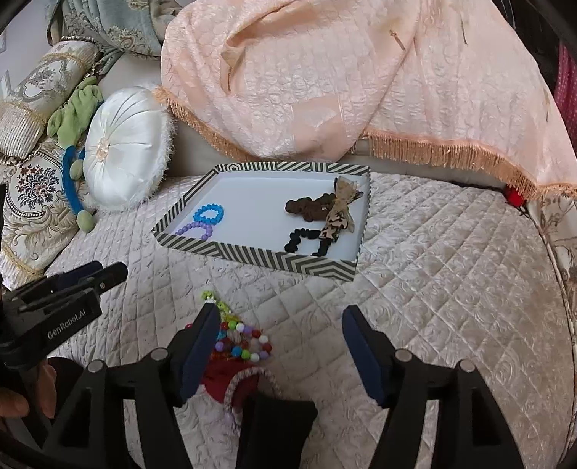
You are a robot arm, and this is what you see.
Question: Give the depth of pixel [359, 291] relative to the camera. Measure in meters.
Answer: approx. 0.252 m

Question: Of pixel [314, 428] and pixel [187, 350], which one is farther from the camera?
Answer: pixel [314, 428]

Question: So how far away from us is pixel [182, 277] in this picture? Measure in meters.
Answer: approx. 0.310 m

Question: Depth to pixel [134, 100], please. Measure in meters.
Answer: approx. 0.431 m

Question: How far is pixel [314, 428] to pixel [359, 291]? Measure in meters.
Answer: approx. 0.156 m

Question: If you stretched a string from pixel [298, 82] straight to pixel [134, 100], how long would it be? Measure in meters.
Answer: approx. 0.417 m

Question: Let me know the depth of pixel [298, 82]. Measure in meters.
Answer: approx. 0.392 m

